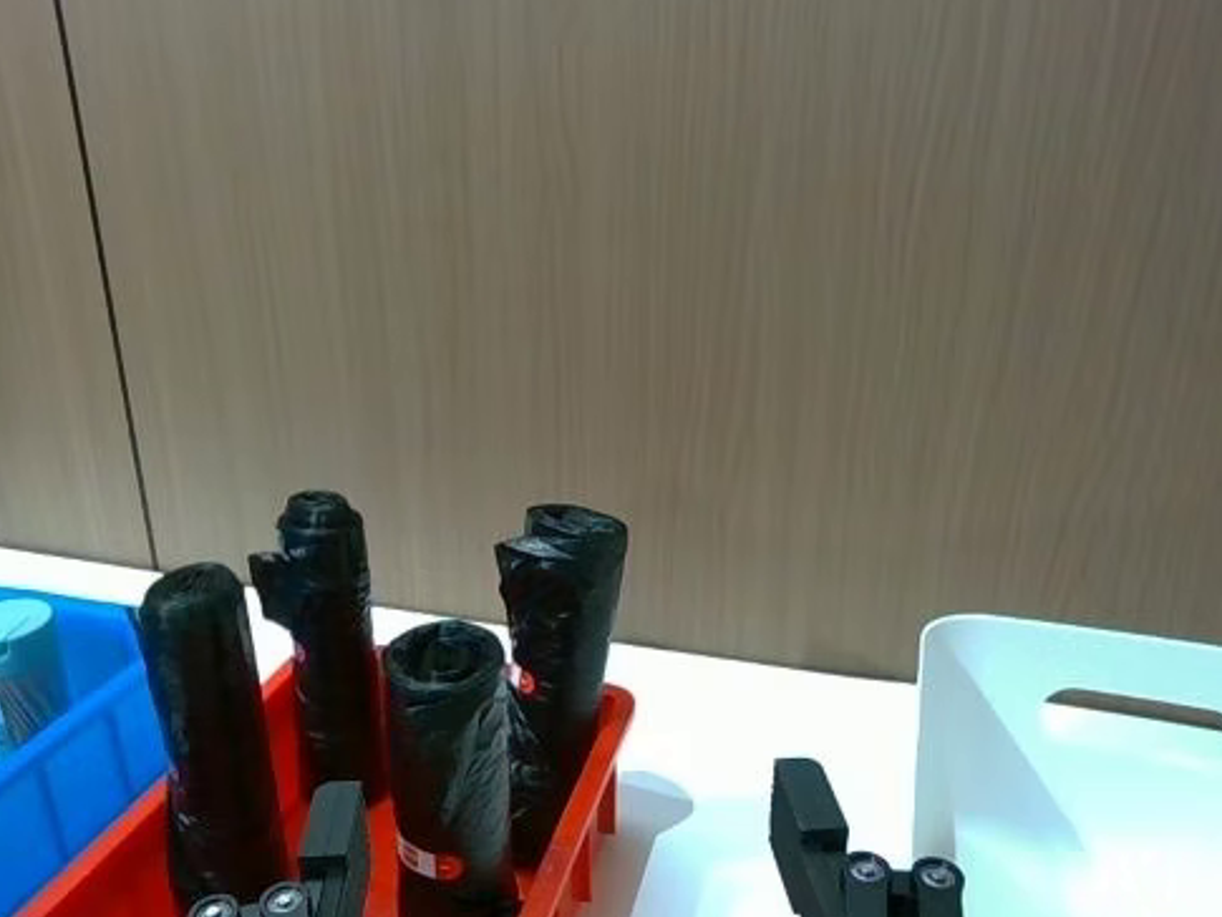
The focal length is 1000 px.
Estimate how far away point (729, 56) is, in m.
0.520
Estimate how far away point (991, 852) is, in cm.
47.2
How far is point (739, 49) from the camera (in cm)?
51.7
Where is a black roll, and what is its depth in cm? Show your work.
Position in the image: (442, 666)
Edge pixels: (399, 828), (507, 823)
Size in pixels = sqrt((507 - 399)^2 + (828 - 823)^2) = 108 px
Actual size ≈ 3.8 cm
Depth = focal length * actual size / size in pixels = 1000 * 3.8 / 108 = 35.2 cm
